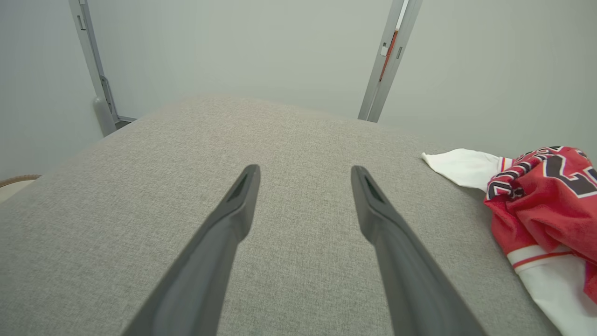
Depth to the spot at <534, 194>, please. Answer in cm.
Around 21.4 centimetres.

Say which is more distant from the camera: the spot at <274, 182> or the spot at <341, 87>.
The spot at <341, 87>.

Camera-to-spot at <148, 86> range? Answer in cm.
Around 86.9 centimetres.

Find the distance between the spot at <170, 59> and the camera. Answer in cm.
Around 80.6 centimetres.

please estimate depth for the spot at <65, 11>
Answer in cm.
Around 51.2 centimetres.

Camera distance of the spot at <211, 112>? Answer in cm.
Around 42.3 centimetres.

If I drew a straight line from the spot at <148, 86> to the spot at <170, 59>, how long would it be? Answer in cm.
Around 15.7 centimetres.

